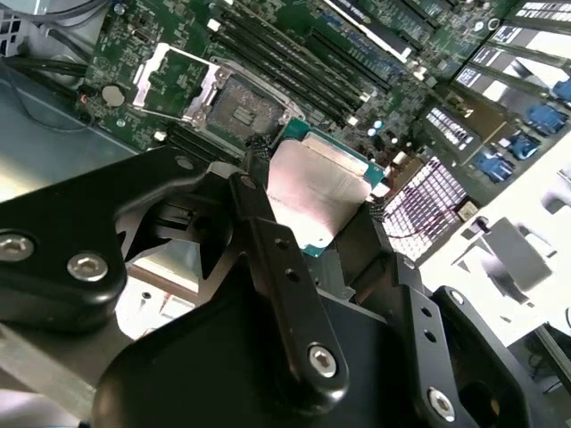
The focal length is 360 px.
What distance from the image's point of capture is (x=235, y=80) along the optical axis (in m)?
0.324

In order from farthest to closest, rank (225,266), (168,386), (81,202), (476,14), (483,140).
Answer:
(476,14), (483,140), (225,266), (81,202), (168,386)

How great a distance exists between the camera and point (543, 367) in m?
1.893

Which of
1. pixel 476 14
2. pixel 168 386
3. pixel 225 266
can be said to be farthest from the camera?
pixel 476 14

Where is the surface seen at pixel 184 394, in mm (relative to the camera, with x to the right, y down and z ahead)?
(-15, 28, 54)

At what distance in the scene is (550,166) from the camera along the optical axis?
207 millimetres

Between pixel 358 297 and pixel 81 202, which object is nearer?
pixel 81 202

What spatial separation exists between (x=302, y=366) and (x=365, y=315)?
3.5 cm

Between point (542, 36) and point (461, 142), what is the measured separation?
0.124m

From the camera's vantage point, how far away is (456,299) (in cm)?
11.0

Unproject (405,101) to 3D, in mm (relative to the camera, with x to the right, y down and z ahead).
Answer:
(116, -106, 337)

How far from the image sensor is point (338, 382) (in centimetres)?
6.0

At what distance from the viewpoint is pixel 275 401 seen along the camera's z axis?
60 millimetres

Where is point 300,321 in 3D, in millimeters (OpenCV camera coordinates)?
(3, 21, 68)

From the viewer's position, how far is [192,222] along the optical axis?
106 mm

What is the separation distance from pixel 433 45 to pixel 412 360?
313mm

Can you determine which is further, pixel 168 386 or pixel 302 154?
pixel 302 154

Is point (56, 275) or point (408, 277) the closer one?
point (56, 275)

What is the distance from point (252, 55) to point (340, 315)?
0.285 meters

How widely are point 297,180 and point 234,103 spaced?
0.722 feet

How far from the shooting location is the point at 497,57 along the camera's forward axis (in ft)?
1.040

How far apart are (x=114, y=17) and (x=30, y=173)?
0.151m

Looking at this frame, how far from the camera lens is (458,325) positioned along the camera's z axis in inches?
4.02
